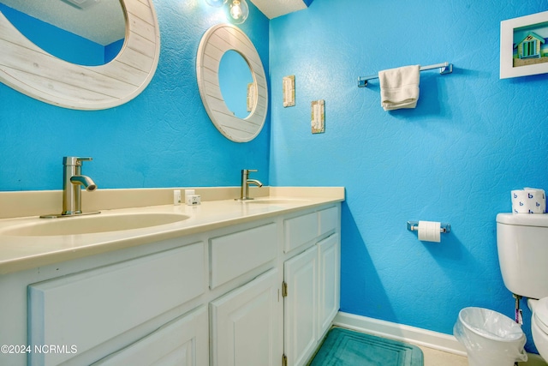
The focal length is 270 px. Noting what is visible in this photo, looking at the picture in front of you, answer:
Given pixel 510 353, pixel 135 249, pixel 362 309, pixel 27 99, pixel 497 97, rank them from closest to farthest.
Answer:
1. pixel 135 249
2. pixel 27 99
3. pixel 510 353
4. pixel 497 97
5. pixel 362 309

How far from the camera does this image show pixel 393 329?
1.63 m

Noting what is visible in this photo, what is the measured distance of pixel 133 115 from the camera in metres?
1.11

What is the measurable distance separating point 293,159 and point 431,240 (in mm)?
999

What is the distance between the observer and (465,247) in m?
1.48

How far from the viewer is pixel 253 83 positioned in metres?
1.85

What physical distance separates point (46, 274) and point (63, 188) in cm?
57

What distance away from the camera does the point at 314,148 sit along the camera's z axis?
187 cm

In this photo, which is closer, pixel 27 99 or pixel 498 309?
pixel 27 99

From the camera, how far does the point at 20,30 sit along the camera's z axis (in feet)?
2.65

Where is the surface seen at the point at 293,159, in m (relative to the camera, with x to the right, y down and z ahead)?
(0.14, -0.18, 1.95)

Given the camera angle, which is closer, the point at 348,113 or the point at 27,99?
the point at 27,99

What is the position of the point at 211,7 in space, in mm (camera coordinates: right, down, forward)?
(-350, -991, 1509)

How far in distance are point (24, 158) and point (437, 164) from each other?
1843mm

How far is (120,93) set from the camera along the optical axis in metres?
1.05

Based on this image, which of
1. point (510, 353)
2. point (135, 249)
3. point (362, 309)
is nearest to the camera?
point (135, 249)

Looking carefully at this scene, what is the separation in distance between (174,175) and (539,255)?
1.71 m

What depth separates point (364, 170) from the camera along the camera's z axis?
171cm

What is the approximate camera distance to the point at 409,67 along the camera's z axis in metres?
1.51

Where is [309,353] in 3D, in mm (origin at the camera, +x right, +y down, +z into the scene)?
(172, 824, 1293)

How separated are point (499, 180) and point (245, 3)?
1.75 meters

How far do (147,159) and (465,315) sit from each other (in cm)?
177
